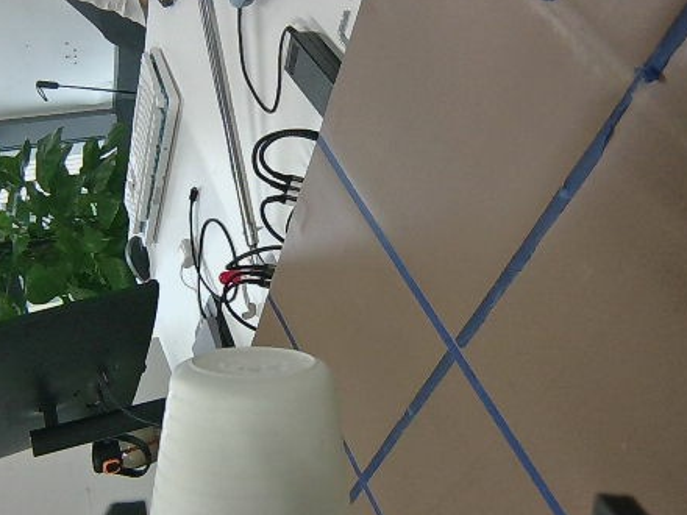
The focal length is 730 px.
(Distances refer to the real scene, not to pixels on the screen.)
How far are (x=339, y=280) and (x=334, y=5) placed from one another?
0.28m

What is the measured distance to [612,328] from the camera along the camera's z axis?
41.6cm

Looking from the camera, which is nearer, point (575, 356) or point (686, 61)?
point (686, 61)

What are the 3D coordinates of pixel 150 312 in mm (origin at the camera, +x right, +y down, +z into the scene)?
(-284, 82, 1061)

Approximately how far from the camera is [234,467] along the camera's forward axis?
0.24 meters

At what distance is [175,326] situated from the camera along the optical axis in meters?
1.49

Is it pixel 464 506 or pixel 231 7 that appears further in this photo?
pixel 231 7

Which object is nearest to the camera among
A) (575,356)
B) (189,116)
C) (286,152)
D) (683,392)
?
(683,392)

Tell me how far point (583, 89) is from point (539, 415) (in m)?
0.21

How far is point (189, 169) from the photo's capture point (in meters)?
1.23

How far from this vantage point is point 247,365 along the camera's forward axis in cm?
27.6

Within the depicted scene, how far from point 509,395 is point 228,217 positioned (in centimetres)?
69.0

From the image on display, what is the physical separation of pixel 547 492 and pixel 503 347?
0.10m

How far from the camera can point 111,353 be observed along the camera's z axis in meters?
1.10

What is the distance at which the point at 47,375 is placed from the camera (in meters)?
1.06

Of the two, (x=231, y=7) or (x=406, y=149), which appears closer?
(x=406, y=149)

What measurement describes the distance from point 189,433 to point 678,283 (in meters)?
0.26

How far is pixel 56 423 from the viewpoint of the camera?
1141 millimetres

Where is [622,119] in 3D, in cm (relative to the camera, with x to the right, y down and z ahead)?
(14.4, -7.2, 38.3)

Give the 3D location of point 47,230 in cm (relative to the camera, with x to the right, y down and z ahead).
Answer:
(-121.6, -11.2, 293.8)

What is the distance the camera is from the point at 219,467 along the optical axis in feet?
0.80

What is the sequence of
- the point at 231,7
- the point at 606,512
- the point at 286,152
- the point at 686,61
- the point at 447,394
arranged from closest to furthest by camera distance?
1. the point at 606,512
2. the point at 686,61
3. the point at 447,394
4. the point at 286,152
5. the point at 231,7

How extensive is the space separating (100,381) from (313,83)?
66.5 centimetres
